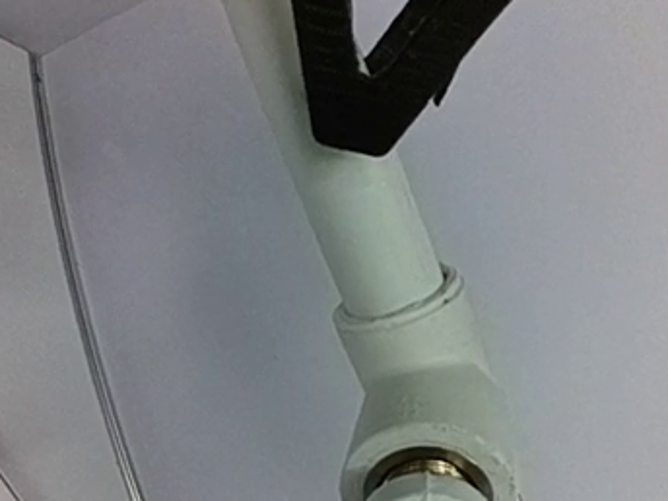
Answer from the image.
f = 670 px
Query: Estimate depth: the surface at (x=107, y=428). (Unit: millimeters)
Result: 653 mm or so.
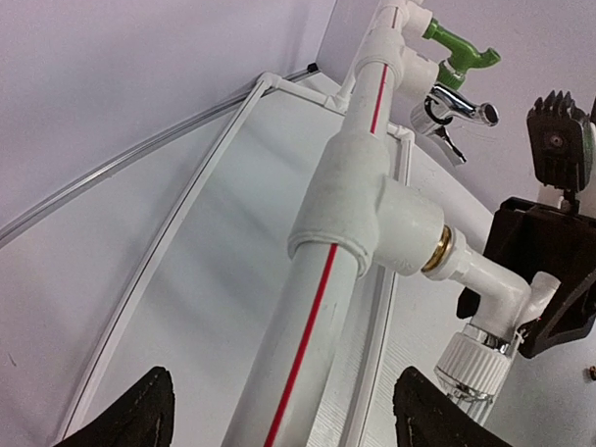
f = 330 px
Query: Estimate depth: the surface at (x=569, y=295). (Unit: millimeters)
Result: 134 mm or so.
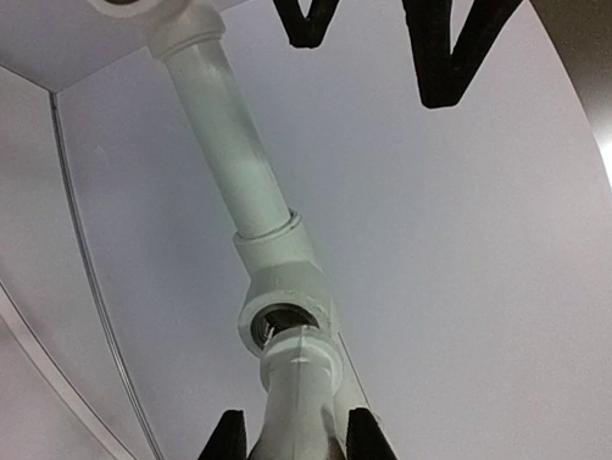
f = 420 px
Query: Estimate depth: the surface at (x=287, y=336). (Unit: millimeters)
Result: 123 mm or so.
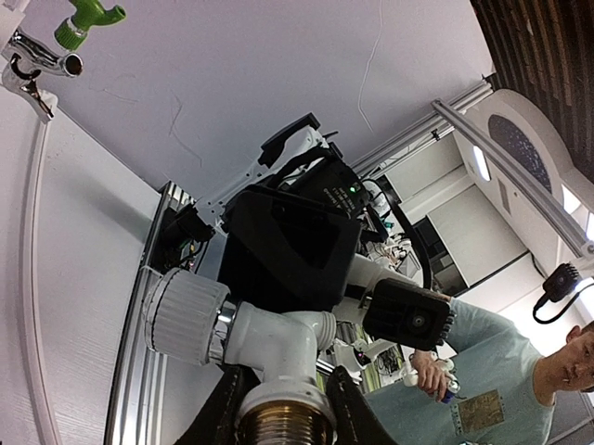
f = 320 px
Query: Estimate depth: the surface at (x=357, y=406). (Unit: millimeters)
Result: 70 mm or so.
